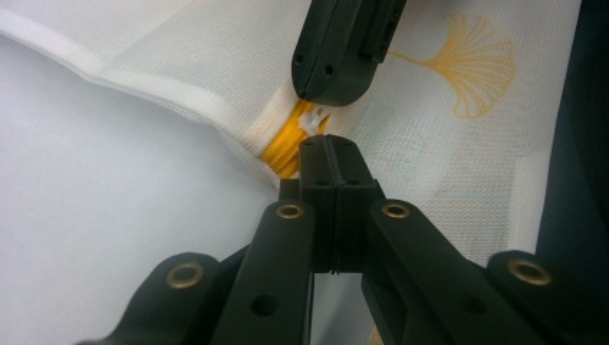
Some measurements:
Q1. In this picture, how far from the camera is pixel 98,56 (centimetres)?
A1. 12.4 centimeters.

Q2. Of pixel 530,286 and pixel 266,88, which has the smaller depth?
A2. Pixel 530,286.

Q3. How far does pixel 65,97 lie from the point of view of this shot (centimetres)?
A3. 13.1 centimeters.

